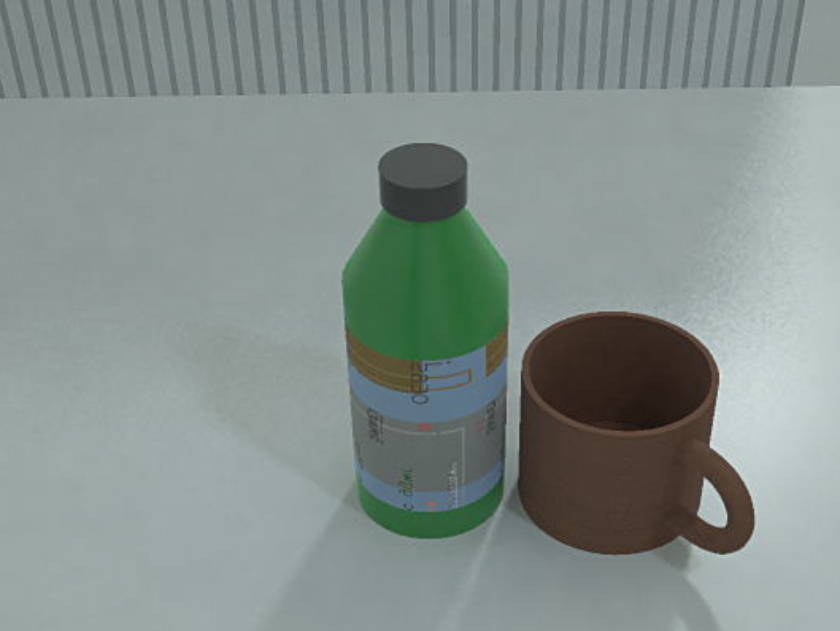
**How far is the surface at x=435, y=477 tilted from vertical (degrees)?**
0

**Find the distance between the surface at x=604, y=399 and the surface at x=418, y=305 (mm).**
132

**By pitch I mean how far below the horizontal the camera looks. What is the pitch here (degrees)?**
37

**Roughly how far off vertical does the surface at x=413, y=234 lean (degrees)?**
29

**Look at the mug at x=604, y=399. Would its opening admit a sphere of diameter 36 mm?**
yes

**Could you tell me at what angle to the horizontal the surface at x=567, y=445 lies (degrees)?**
90

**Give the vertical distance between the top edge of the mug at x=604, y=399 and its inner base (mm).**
56

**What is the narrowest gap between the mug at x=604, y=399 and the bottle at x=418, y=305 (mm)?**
5

